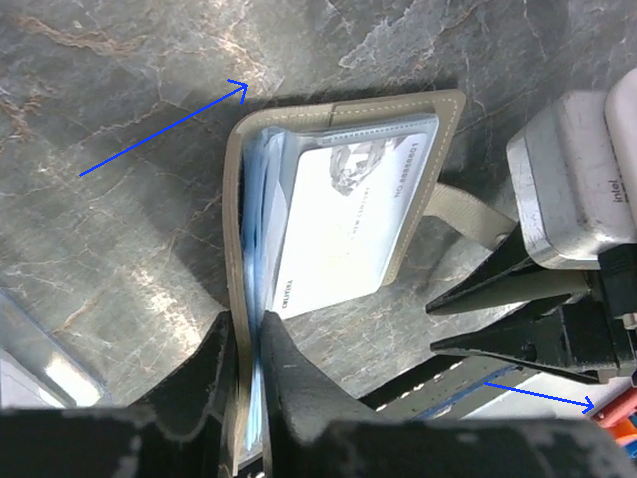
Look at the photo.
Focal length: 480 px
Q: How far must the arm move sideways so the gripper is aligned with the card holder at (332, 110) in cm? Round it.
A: 3 centimetres to the right
